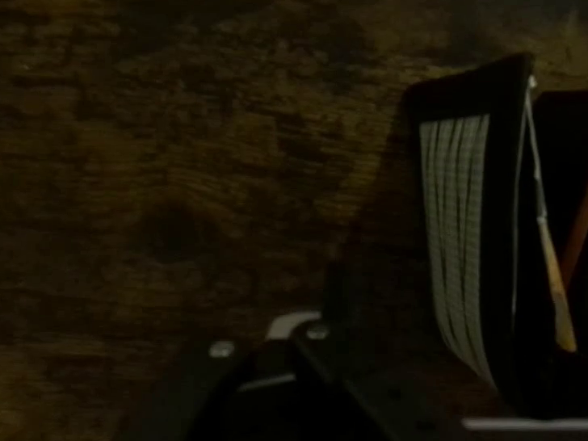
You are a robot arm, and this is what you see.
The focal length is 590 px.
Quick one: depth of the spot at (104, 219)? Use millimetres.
Approximately 256mm.

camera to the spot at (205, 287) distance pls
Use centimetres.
Approximately 25.7cm.

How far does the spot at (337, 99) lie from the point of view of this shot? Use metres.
Approximately 0.247m.

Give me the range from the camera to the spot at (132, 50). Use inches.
Approximately 9.8in.

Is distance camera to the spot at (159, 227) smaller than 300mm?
Yes.

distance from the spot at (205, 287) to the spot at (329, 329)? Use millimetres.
Approximately 145mm.

